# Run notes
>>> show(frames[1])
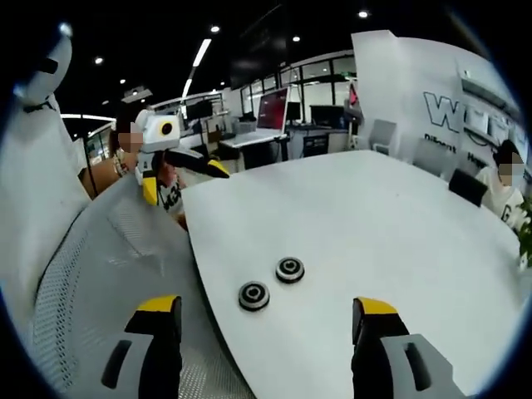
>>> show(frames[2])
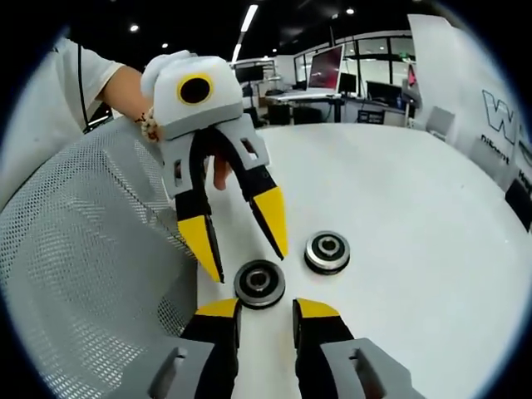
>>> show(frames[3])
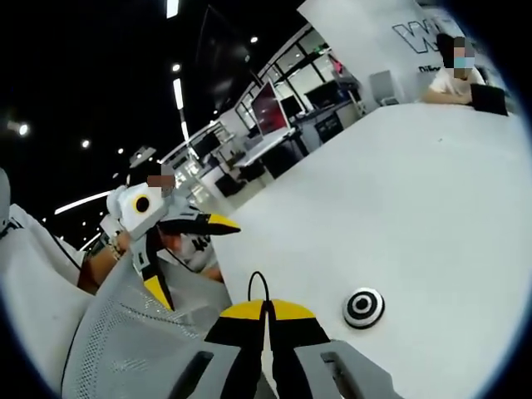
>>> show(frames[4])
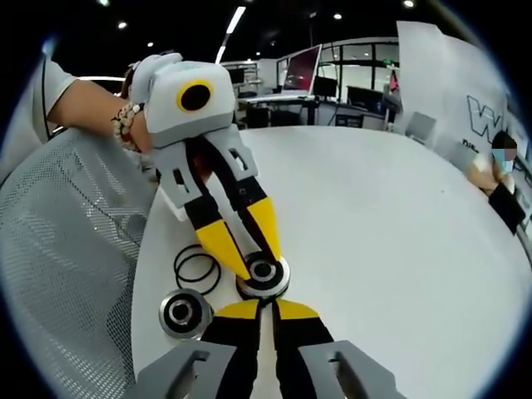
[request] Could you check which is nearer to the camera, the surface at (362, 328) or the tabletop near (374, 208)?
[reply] The surface at (362, 328).
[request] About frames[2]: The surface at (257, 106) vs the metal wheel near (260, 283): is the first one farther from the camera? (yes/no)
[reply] Yes.
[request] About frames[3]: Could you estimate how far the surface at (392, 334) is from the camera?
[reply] Around 10.3 cm.
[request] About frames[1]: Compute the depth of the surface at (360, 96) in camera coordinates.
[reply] Around 185.2 cm.
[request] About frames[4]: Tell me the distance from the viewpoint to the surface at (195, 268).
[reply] Around 15.0 cm.
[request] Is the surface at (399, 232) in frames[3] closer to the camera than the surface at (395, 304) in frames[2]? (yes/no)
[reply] No.
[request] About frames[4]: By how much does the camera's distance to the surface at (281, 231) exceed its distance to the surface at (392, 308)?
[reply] Around 7.8 cm.
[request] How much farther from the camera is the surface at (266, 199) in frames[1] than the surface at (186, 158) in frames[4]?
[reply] 35.7 cm.
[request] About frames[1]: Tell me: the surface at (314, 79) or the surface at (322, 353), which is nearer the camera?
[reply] The surface at (322, 353).
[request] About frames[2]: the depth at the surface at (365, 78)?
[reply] Around 242.8 cm.
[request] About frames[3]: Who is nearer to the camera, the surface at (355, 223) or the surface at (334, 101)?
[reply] The surface at (355, 223).
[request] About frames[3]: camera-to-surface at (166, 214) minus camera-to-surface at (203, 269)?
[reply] Around -42.6 cm.
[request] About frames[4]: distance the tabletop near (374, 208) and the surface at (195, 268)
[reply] Around 23.3 cm.
